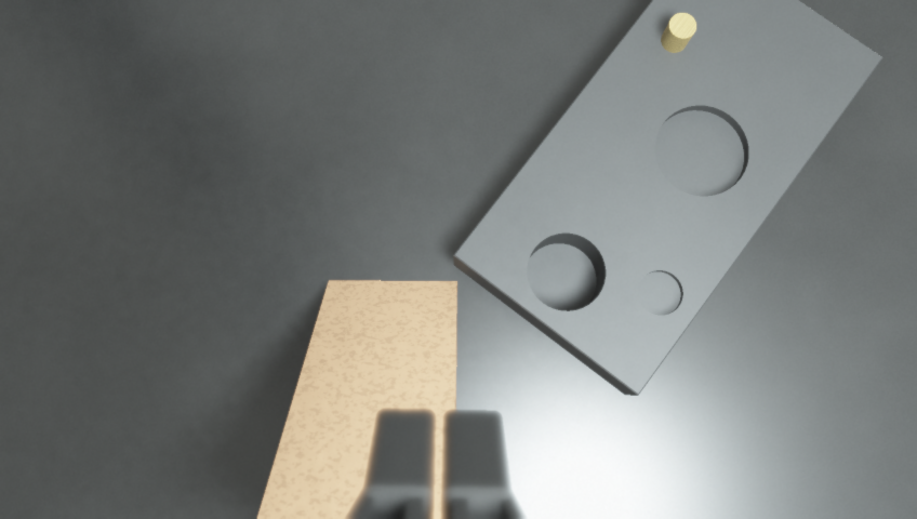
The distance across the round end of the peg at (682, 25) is 0.010 m.
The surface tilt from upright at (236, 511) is 90°.
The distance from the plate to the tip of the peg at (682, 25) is 0.013 m.
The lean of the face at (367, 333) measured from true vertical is 37°.
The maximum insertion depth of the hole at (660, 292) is 0.004 m.
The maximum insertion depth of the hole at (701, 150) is 0.006 m.
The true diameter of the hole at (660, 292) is 0.017 m.
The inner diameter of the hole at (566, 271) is 0.030 m.
